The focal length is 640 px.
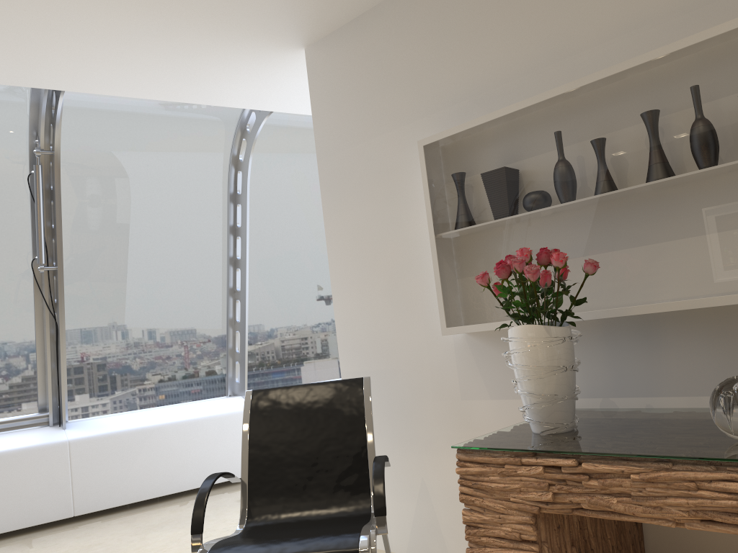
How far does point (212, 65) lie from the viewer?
390cm

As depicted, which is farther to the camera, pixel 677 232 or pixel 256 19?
pixel 256 19

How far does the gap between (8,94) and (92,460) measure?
9.18 feet

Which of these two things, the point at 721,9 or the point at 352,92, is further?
the point at 352,92

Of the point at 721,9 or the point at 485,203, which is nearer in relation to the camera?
the point at 721,9

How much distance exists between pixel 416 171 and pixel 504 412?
49.6 inches

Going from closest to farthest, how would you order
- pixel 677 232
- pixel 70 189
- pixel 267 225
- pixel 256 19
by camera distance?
pixel 677 232 → pixel 256 19 → pixel 70 189 → pixel 267 225

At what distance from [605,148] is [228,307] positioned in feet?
14.1

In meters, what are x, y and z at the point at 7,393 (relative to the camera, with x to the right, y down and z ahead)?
(-2.89, 0.94, 5.11)

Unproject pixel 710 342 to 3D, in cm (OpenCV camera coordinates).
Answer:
(123, 24, 230)

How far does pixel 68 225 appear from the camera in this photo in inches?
204

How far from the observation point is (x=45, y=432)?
500cm

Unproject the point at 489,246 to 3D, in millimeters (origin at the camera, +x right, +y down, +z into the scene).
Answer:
(519, -129, 2747)

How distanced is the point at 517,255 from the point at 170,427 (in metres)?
3.97

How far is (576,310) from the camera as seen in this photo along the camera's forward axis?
8.12 ft

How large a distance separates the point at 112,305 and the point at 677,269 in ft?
15.1

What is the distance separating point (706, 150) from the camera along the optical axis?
215cm

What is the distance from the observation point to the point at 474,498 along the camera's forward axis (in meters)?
2.09

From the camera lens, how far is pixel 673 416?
221 cm

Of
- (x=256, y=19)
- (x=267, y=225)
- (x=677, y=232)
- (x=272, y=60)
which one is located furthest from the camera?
(x=267, y=225)

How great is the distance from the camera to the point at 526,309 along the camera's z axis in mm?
2252

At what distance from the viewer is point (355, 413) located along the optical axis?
9.88 ft

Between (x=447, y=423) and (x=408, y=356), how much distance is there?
39cm
